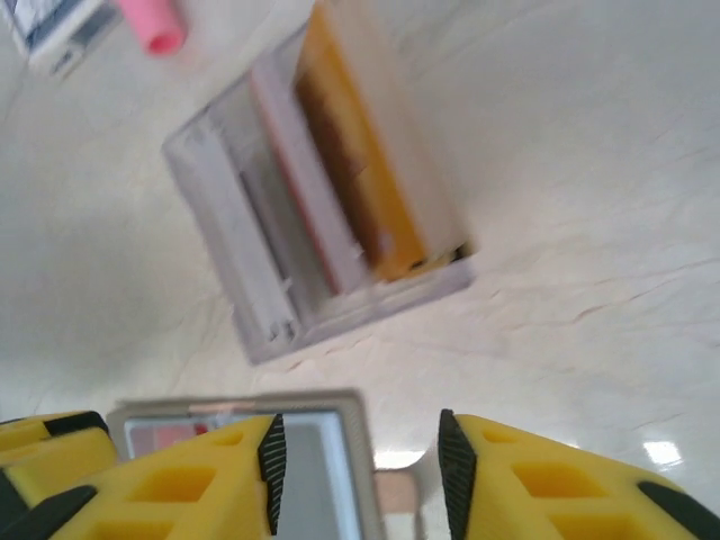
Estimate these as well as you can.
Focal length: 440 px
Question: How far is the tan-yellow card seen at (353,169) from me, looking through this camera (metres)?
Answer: 0.15

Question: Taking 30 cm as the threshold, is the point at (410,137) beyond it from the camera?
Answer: no

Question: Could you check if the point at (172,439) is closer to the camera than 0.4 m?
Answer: yes

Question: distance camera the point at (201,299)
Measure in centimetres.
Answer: 24

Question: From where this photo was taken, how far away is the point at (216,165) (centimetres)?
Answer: 17

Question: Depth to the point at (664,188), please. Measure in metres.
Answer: 0.17

